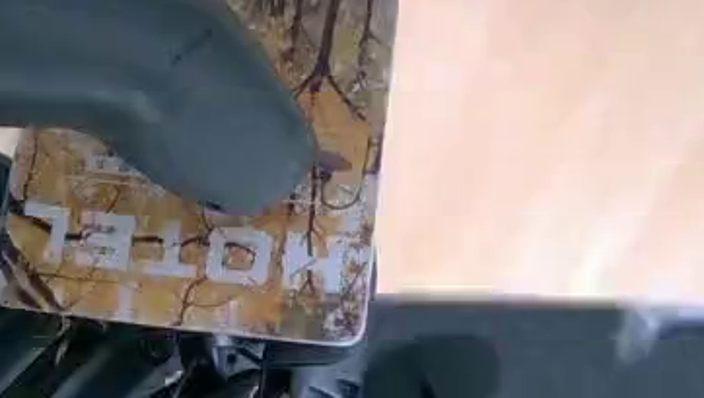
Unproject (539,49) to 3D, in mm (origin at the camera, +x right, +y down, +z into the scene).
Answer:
(44, -35, 209)

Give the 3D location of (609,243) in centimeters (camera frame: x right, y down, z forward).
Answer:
(7.7, 1.4, 25.8)

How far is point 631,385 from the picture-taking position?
1790 mm

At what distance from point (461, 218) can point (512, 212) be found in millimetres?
15

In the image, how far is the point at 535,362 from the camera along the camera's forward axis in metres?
1.66

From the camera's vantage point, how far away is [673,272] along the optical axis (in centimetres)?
27.5

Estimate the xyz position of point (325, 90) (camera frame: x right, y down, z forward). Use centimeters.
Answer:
(-0.4, -1.5, 12.4)

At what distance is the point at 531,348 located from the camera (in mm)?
1638

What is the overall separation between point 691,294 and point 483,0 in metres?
0.14

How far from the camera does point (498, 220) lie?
0.24 metres

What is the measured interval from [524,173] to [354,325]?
0.420 ft

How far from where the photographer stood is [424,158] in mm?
220

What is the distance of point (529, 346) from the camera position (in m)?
1.63

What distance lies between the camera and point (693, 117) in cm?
23.5

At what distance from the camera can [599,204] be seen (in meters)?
0.25
